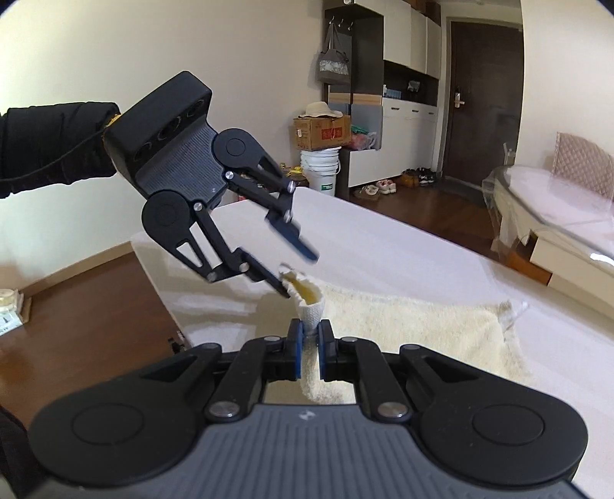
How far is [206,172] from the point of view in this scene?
228 mm

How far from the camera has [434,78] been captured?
2537 millimetres

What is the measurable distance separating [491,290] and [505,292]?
0.022 meters

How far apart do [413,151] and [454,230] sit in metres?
1.221

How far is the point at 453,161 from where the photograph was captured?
2995 mm

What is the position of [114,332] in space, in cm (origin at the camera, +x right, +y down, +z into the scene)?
(-90.5, 32.7, 107.6)

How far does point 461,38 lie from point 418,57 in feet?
2.850

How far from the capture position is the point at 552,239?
0.273 meters

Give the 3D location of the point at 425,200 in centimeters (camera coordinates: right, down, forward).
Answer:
(108.9, -57.7, 247.3)

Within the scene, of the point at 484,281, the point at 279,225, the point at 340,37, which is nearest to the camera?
the point at 279,225

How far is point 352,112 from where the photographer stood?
2338mm

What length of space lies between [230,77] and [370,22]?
1.374 meters

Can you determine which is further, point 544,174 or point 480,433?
point 544,174

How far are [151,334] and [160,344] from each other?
0.091 m

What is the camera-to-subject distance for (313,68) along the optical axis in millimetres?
1957

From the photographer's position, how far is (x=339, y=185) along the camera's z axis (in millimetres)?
2315

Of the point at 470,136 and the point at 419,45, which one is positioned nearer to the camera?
the point at 419,45

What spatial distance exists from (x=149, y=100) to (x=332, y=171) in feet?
6.872

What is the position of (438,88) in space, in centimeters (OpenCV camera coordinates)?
(150.9, -202.5, 262.3)

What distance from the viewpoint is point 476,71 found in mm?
2290

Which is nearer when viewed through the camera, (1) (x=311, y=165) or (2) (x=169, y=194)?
(2) (x=169, y=194)

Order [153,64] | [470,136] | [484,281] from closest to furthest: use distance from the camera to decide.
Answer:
[484,281]
[153,64]
[470,136]

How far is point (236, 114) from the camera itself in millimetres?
1749
